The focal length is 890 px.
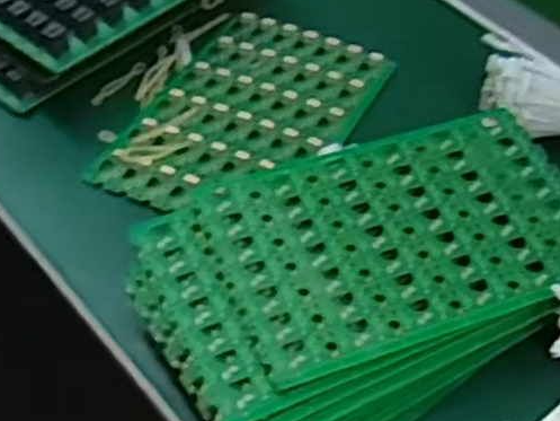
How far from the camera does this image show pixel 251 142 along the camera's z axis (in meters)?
0.53

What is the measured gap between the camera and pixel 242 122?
544 millimetres

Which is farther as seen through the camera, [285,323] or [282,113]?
[282,113]

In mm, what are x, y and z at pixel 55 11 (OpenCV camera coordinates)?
(-130, -115, 535)

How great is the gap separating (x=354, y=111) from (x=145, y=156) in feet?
0.43

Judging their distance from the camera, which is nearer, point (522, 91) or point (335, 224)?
point (335, 224)

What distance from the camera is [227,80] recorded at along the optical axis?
0.57 meters

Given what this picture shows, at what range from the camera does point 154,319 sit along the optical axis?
1.372 ft

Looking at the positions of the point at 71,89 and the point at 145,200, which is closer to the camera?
the point at 145,200

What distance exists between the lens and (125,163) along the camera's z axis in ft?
1.71

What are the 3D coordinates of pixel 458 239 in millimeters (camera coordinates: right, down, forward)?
(87, 14, 428)

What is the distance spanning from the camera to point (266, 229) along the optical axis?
16.94 inches

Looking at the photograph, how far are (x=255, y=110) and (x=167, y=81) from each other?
6.3cm

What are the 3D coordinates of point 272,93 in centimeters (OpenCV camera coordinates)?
(-0.4, -7.3, 56.4)

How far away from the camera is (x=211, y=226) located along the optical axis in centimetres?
43.3

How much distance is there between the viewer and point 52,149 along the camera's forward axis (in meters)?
0.55

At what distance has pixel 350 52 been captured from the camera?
0.59 m

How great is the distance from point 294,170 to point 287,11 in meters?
0.42

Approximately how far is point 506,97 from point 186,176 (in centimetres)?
19.1

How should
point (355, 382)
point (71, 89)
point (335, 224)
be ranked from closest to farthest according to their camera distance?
1. point (355, 382)
2. point (335, 224)
3. point (71, 89)

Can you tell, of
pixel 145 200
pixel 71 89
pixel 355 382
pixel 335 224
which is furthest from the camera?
pixel 71 89

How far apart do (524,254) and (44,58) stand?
29.5cm

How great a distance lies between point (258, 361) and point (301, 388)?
2.3 centimetres
